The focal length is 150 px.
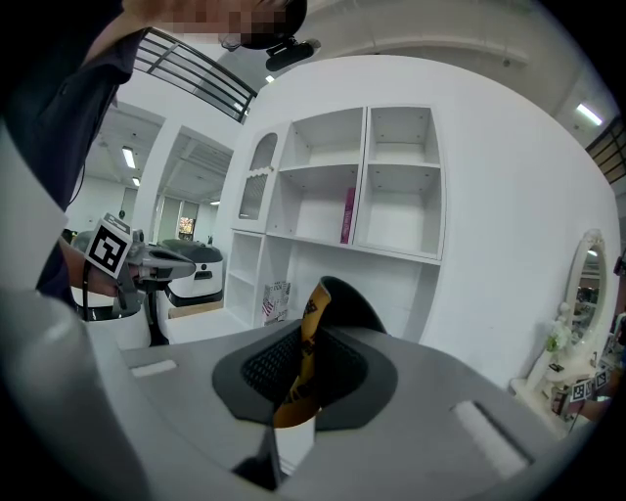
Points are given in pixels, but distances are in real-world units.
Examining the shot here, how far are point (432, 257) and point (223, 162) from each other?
9.991 ft

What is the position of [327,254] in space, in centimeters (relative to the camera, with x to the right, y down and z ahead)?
(8.0, 3.5, 83.5)

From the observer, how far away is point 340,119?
1.922 feet

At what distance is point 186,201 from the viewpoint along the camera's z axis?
487.2 cm

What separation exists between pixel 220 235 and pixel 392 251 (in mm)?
1718

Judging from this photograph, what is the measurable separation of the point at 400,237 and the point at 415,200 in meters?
0.191

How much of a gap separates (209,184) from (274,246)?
13.339 feet

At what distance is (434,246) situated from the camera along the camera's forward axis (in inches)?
15.63

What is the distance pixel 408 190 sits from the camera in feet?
1.891

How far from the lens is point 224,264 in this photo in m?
1.411

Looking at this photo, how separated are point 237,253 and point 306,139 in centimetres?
81.6

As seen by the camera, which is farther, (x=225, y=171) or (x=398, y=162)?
(x=225, y=171)

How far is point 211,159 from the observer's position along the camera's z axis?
79.18 inches

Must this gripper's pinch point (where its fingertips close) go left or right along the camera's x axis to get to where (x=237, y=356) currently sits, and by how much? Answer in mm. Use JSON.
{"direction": "left", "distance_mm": 27}

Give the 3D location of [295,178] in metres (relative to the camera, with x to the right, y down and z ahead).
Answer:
(-0.089, -0.366, 0.723)

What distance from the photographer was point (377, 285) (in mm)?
685

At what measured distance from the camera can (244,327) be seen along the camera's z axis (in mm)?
692

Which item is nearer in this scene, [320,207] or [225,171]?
[320,207]

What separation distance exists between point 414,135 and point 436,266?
640 mm

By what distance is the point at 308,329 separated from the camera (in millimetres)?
92

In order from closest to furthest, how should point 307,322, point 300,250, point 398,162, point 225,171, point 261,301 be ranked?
point 307,322
point 398,162
point 261,301
point 300,250
point 225,171

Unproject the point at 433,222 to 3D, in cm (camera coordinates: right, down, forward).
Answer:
(42.4, -9.2, 43.0)

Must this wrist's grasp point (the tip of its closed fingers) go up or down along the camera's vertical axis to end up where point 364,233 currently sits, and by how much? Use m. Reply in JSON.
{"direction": "up", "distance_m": 0.115}

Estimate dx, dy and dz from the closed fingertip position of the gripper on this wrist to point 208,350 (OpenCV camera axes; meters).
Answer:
(-0.041, -0.006, -0.055)

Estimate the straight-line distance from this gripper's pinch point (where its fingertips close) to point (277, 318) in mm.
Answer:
792

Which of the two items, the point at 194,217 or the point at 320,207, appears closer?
the point at 320,207

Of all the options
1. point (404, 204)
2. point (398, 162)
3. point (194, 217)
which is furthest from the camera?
point (194, 217)
